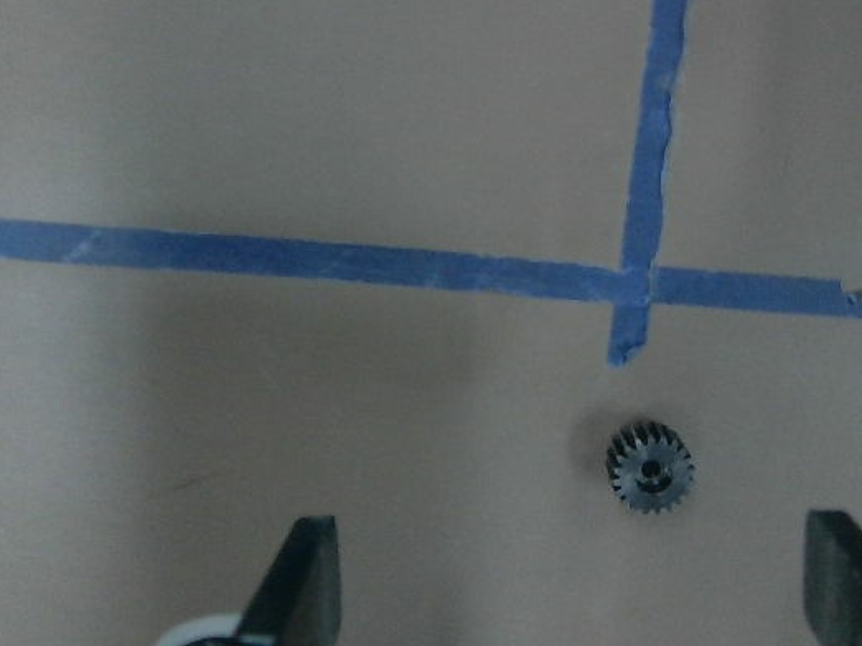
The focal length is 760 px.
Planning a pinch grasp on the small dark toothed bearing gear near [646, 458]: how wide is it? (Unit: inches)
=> The span of the small dark toothed bearing gear near [646, 458] from edge to edge is 0.9 inches.
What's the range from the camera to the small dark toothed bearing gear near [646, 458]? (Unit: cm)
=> From where the picture was taken, the small dark toothed bearing gear near [646, 458] is about 19.7 centimetres away.
